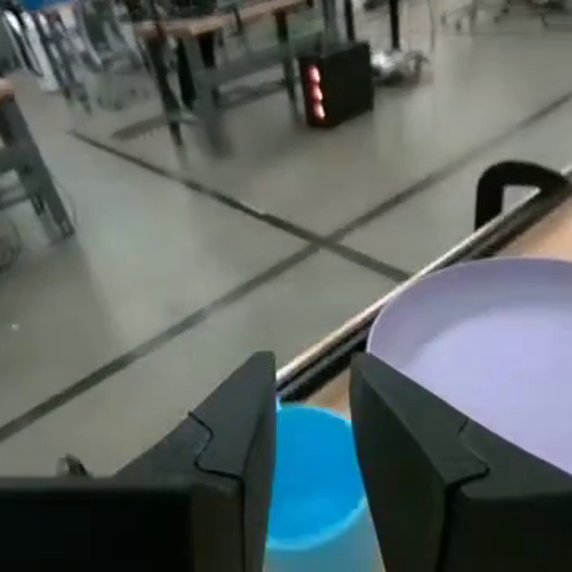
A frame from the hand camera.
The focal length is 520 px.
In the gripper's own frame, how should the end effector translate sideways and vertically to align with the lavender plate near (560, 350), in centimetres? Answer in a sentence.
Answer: It's 22.4 cm right and 13.3 cm down in the gripper's frame.
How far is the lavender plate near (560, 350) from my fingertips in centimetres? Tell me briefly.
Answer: I'd put it at 38.3 cm.
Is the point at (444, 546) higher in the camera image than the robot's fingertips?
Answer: No.
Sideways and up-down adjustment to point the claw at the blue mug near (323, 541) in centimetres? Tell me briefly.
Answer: Jog 1.3 cm right and 13.1 cm down.
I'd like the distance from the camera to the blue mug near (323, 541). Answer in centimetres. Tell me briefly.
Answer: 23.2 cm or so.
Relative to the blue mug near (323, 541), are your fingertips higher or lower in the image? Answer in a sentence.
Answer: In the image, the fingertips appear higher than the blue mug near (323, 541).
